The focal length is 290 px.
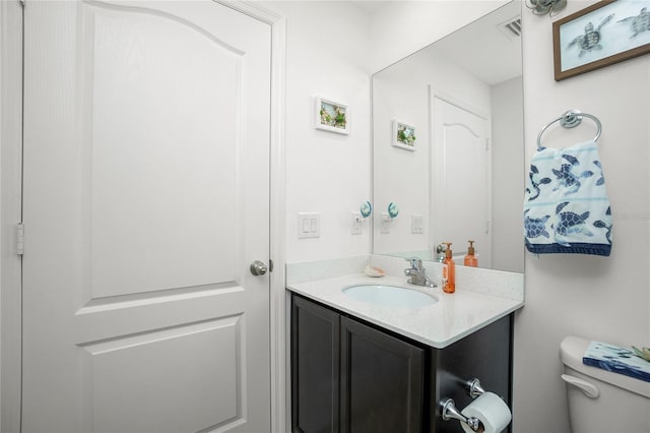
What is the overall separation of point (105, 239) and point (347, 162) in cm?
121

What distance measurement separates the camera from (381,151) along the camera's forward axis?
1.80m

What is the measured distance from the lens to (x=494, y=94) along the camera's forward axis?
129cm

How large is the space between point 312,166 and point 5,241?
1181 mm

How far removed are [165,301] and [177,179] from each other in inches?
19.2

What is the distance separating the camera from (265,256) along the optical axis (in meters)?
1.41

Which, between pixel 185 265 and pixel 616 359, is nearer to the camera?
pixel 616 359

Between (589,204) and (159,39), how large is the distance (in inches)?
65.2

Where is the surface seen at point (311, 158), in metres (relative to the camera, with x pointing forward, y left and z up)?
(1.56, 0.07, 0.31)

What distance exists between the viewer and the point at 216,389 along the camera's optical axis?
1.27 meters

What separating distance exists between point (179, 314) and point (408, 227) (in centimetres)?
124

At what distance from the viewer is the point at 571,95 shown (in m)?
1.06

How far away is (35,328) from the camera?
95 centimetres

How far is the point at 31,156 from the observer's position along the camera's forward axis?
37.0 inches

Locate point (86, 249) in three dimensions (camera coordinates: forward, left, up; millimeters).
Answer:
(1022, 833, -115)

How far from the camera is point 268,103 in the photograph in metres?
1.41

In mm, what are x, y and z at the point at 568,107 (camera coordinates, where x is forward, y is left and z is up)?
(1066, -887, 398)

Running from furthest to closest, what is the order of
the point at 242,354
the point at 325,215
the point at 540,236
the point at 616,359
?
the point at 325,215 → the point at 242,354 → the point at 540,236 → the point at 616,359

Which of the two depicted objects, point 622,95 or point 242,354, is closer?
point 622,95

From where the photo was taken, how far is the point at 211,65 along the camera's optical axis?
4.12ft

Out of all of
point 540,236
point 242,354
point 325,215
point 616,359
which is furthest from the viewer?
point 325,215

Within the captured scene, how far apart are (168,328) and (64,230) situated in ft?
1.67

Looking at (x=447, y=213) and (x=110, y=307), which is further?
(x=447, y=213)
